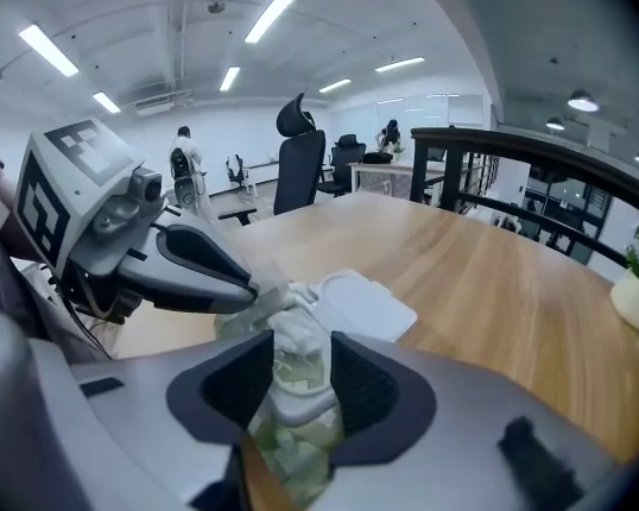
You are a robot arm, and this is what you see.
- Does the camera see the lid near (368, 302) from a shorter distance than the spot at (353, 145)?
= yes
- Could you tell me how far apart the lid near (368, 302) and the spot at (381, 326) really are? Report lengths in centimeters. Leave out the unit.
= 2.9
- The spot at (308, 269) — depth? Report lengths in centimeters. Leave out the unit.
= 30.1
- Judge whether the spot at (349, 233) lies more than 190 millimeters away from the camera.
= yes
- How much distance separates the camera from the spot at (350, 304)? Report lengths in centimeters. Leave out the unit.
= 16.1
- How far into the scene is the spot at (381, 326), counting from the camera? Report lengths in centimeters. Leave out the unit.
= 14.0
